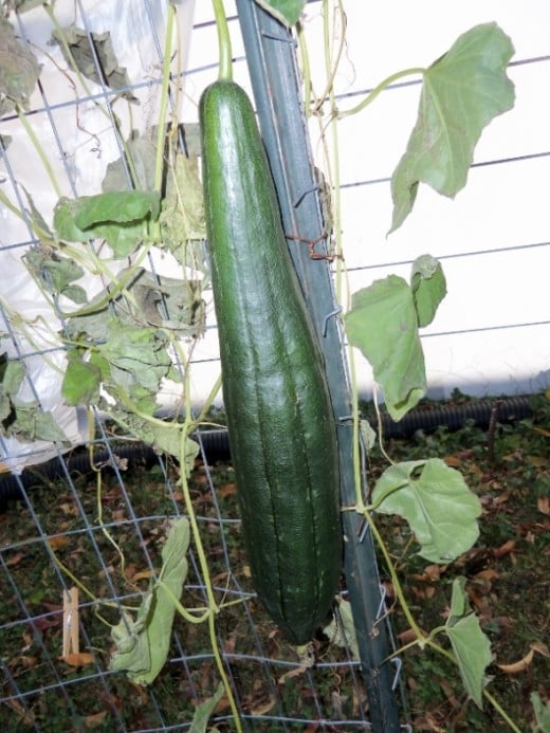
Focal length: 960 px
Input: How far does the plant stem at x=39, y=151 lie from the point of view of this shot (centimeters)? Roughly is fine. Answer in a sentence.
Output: The distance between the lens and the plant stem at x=39, y=151 is 87 cm.
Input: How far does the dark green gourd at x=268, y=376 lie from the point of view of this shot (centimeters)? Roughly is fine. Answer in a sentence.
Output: The distance between the lens and the dark green gourd at x=268, y=376 is 74 cm.
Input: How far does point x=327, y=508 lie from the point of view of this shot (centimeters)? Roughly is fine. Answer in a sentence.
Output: The distance between the lens and point x=327, y=508 is 81 cm.
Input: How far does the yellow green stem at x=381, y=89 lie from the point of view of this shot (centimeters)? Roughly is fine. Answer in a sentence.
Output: The distance between the lens and the yellow green stem at x=381, y=89 is 72 cm.
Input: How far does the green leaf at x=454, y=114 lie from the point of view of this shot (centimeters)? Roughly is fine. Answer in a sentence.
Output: The distance between the lens and the green leaf at x=454, y=114 is 69 cm.
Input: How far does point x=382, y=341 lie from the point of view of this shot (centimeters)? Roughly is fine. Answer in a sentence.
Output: The distance between the lens and point x=382, y=341 is 74 cm.
